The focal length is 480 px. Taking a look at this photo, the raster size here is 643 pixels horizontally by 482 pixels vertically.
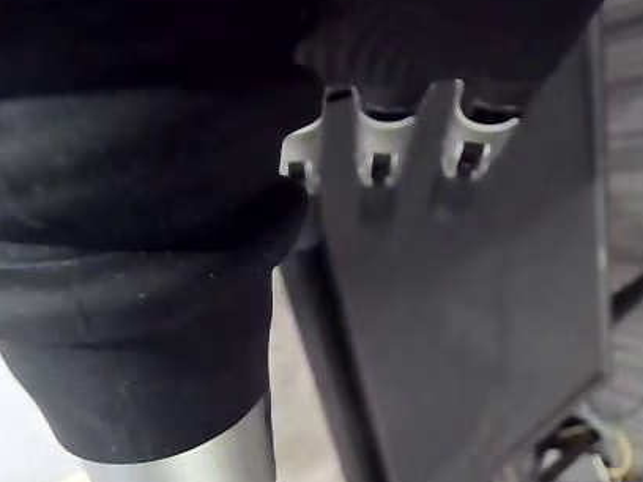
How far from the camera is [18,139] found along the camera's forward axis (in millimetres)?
46

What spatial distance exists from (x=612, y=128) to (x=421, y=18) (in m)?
0.716

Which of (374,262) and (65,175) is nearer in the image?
(65,175)

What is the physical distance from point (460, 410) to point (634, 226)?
0.437 m

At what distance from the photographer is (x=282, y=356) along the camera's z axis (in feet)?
1.108

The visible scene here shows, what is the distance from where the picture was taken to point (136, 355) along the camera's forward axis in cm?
6.0

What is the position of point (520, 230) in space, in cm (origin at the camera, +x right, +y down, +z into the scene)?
(20.0, -1.1, 46.6)

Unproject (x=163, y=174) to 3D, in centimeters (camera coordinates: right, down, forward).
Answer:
(-1.7, -0.7, 5.2)

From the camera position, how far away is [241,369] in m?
0.071

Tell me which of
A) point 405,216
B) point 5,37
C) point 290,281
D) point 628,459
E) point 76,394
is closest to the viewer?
point 5,37

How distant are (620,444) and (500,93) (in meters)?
0.976

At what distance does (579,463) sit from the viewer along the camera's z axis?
912mm

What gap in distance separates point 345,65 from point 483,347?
0.434 metres

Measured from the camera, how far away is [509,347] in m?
0.480

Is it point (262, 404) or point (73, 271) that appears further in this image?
point (262, 404)

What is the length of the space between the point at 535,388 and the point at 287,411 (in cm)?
32.3

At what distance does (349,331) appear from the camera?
1.201 ft

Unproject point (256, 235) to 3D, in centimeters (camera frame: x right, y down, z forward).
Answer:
(-0.9, -0.1, 6.3)

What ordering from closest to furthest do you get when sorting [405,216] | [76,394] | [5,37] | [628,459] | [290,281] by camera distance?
[5,37], [76,394], [290,281], [405,216], [628,459]

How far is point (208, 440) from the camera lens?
0.230 feet

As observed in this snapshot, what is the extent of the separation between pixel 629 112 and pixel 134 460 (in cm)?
74.2

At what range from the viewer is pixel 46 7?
41 millimetres

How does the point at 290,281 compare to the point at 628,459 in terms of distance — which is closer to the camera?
the point at 290,281
